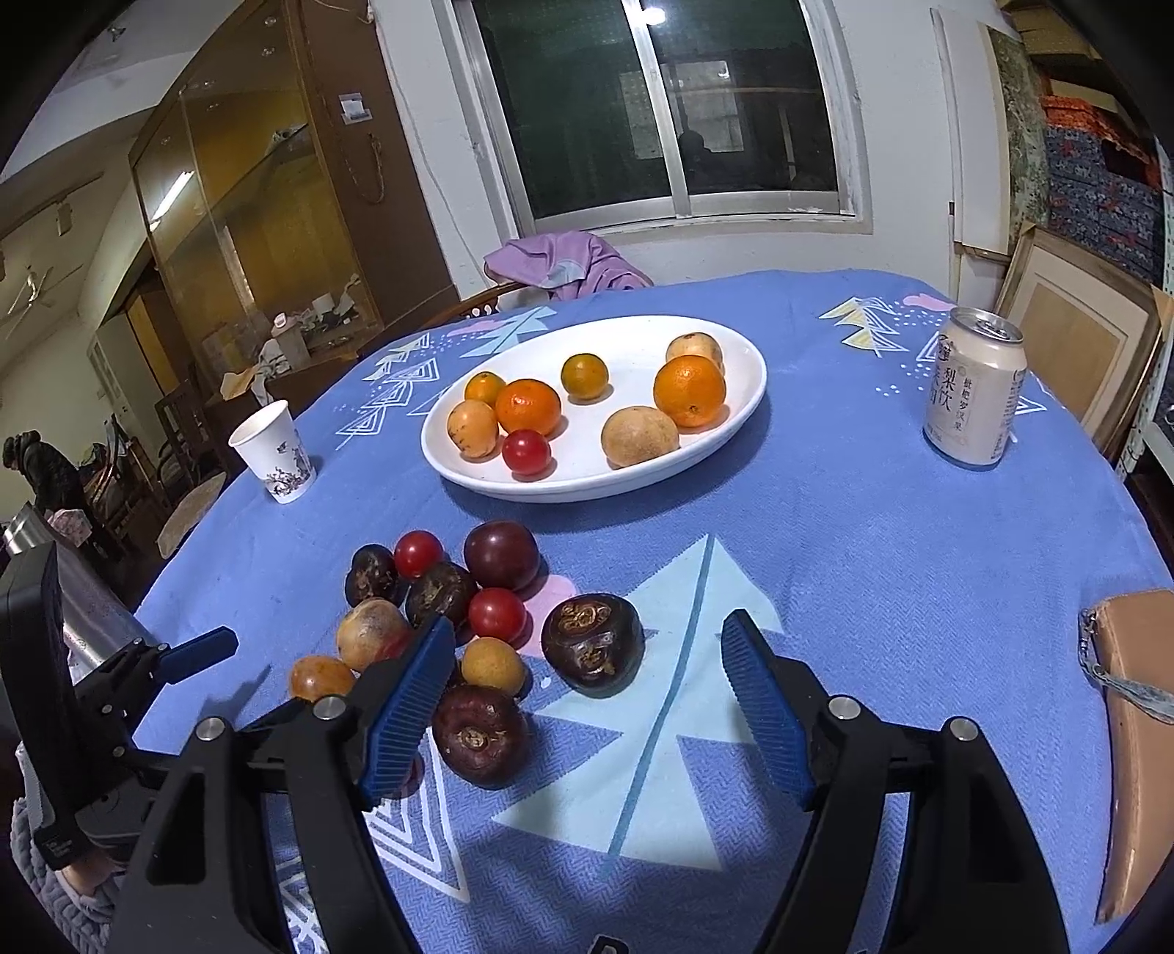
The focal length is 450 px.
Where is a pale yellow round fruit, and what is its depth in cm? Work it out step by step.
Position in the image: (637, 435)
Edge pixels: (601, 445), (673, 422)
Size in pixels = sqrt((673 - 601)^2 + (445 - 422)^2) = 76 px
True size ≈ 4.4 cm
Distance = focal length * true size / size in pixels = 450 * 4.4 / 76 = 26.1 cm
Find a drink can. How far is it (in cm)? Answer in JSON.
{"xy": [955, 432], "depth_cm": 21.1}
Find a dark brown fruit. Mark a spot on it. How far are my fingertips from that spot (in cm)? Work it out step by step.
Where the fingertips would meet: at (594, 625), depth ≈ 12.9 cm
Dark brown fruit: at (593, 637), depth ≈ 17.8 cm
Ahead = object depth - fingertip depth = 17.8 - 12.9 = 4.9 cm
Right of the fingertips ≈ 0.0 cm
Down from the fingertips ≈ 1.9 cm
Total distance = sqrt(ahead^2 + right^2 + down^2) = sqrt(4.9^2 + 0.0^2 + 1.9^2) = 5.3 cm
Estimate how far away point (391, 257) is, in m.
1.11
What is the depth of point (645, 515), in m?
0.26
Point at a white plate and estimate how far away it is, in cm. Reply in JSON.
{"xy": [629, 346], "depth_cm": 40.5}
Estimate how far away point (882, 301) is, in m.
0.39
